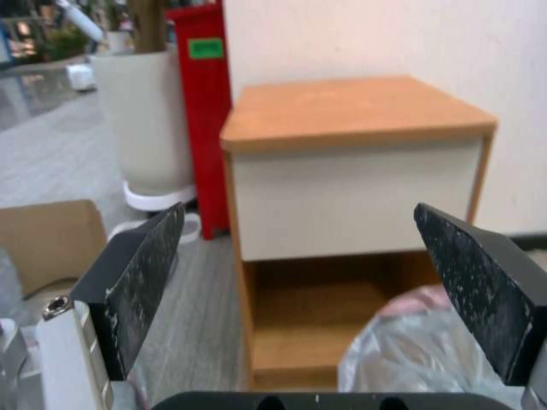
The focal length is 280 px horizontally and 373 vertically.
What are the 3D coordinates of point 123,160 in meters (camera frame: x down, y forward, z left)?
(-0.123, 1.021, 0.551)

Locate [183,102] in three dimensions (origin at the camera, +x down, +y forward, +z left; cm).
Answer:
(-27.1, 98.1, 31.9)

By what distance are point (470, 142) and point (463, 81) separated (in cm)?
43.1

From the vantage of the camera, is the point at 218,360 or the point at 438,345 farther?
the point at 218,360

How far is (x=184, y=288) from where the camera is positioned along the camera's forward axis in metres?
0.849

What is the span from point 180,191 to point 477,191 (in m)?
0.961

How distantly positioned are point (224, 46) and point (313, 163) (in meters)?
0.543

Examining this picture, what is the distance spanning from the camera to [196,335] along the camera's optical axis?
72.6 centimetres

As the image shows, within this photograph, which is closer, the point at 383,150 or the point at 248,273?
the point at 383,150

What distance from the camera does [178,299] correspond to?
2.685ft

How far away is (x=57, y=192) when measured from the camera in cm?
138.4

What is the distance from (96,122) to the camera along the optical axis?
2.354 meters

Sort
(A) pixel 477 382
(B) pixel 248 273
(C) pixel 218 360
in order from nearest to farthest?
(A) pixel 477 382 → (B) pixel 248 273 → (C) pixel 218 360

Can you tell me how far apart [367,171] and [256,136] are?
0.166 m

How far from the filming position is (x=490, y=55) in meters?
0.696

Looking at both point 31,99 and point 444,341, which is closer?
point 444,341

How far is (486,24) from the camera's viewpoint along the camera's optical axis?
671 mm

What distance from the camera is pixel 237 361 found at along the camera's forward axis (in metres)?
0.665

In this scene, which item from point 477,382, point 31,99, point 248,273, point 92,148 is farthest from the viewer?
point 31,99

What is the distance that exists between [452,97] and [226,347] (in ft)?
2.064

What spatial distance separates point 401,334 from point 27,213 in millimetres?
955

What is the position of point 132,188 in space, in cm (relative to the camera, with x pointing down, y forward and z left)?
(-5.0, 107.8, 54.8)

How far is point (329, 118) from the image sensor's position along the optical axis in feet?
1.420
